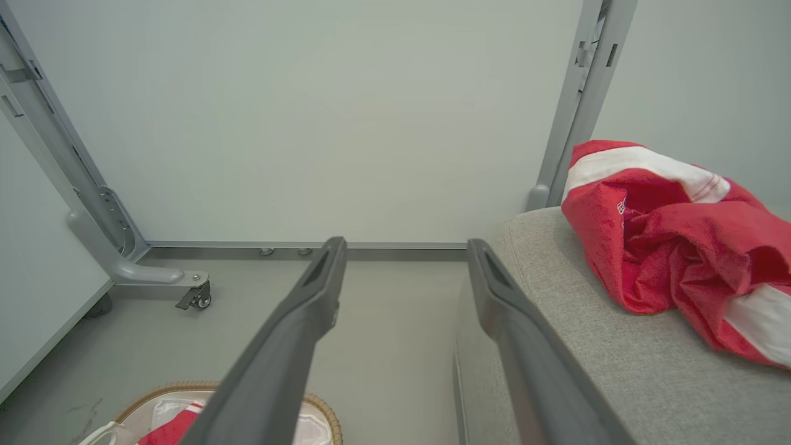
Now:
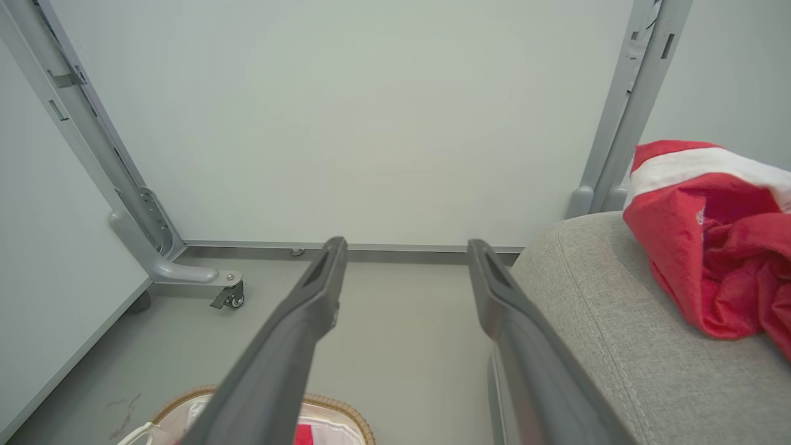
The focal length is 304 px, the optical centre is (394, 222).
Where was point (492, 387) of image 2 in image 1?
[456, 376]
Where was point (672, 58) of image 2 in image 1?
[615, 66]
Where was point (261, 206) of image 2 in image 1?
[228, 205]
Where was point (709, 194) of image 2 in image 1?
[630, 187]
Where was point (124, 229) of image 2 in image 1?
[83, 230]
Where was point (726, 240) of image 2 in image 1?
[645, 228]
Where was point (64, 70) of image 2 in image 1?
[18, 65]
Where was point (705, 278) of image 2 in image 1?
[626, 261]
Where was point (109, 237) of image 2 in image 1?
[66, 237]
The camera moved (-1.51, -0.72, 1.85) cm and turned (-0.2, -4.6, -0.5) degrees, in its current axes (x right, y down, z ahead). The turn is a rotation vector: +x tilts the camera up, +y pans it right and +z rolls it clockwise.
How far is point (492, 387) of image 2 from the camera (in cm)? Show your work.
Same point in image 1: (456, 376)
Lens distortion: small
Without the rotation = (456, 376) rotated by (0.2, 4.6, 0.5) degrees = (480, 378)
Parallax in x = 480 - 492 = -12 px
Pixels from centre = 480 - 394 = 86 px
Depth = (focal length × move right - pixels from centre × move ahead) / parallax = (304 × (-1.51) - 86 × 1.85) / (-12) = (-459.04 - 159.1) / (-12) = -618.14 / (-12) = 51.5 cm
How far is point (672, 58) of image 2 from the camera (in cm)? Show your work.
Same point in image 1: (615, 66)
Lens distortion: too large to triangulate
Depth by eye ≈ 45.0 cm
